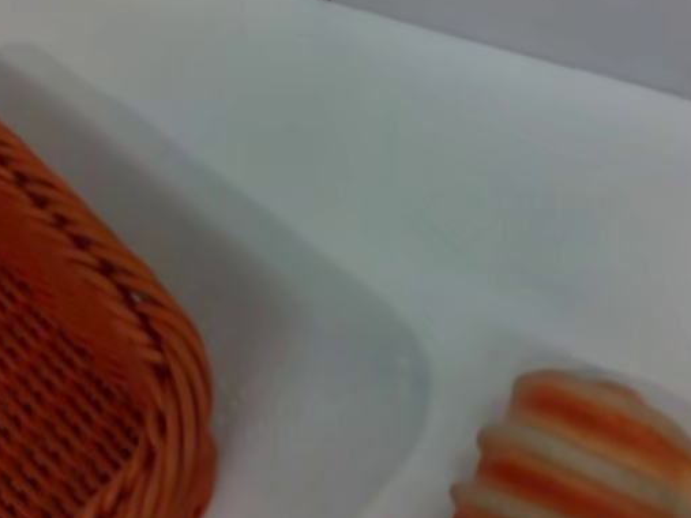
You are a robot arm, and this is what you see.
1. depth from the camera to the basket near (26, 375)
Approximately 0.255 m.
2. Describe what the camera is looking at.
A woven container sits at the left edge on a plain white surface, casting a soft grey shadow. At the lower right is part of a ridged, bread-like item with browned stripes. The image is slightly blurry, and most of the surface between the two is bare.
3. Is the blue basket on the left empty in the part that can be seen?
The basket is orange-red rather than blue, and the part in view looks empty.
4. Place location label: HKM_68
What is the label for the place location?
HKM_68
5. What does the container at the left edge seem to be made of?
Woven wicker or plastic strands
